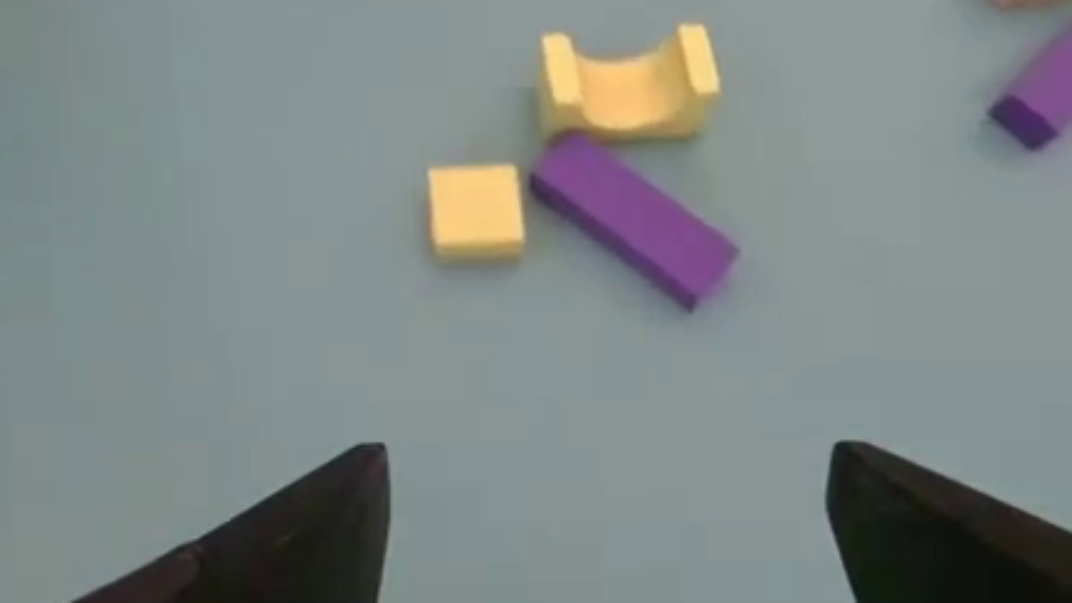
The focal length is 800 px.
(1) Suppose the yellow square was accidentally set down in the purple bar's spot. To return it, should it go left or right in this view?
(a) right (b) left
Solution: b
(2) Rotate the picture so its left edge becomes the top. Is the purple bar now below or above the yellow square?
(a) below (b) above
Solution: a
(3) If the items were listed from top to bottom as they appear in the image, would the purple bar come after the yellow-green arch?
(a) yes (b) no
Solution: a
